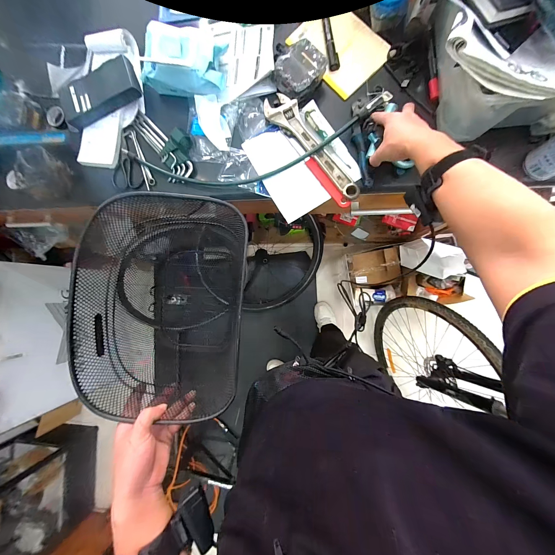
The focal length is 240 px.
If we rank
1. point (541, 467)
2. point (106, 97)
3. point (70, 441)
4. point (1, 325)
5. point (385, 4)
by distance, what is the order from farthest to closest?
point (70, 441), point (1, 325), point (106, 97), point (385, 4), point (541, 467)

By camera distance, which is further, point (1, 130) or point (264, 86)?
point (1, 130)

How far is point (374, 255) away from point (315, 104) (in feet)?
2.38

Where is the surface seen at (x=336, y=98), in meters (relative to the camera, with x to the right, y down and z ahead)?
(0.134, -0.404, 0.546)

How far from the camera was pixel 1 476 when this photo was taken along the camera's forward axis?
4.339ft

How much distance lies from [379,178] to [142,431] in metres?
0.62

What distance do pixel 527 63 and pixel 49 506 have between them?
251.0 cm

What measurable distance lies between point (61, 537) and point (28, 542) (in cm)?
16.6

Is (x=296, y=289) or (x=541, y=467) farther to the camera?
(x=296, y=289)

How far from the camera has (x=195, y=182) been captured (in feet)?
1.92

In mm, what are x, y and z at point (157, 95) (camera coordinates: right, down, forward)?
(-318, -483, 641)

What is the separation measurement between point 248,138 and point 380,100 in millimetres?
291

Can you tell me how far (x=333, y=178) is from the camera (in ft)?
1.70

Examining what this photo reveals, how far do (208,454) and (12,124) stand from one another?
1722 millimetres

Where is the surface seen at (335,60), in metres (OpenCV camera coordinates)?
(0.127, -0.475, 0.529)

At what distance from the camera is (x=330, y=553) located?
0.494ft

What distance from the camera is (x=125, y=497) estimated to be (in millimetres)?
296

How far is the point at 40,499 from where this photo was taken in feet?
4.38

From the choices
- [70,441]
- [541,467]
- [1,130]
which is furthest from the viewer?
[70,441]

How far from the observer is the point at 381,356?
129.4 cm

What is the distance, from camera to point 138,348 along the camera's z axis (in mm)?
475

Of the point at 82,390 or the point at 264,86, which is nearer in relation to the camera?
the point at 82,390

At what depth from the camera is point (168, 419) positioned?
0.37m
